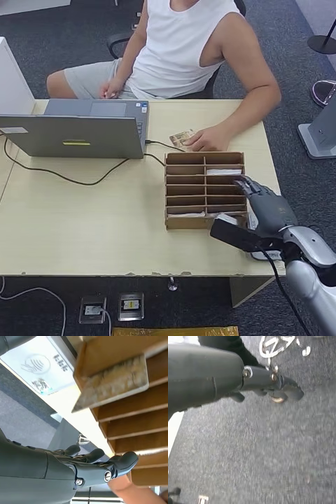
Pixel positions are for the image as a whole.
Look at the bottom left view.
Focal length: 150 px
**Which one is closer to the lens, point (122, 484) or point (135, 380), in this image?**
point (135, 380)

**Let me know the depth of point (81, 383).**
about 5.9 inches

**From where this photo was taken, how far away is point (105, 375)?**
about 4.9 inches

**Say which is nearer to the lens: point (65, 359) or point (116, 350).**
point (116, 350)

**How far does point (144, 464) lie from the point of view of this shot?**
about 7.2 inches

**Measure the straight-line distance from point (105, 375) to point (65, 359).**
about 3.1 inches

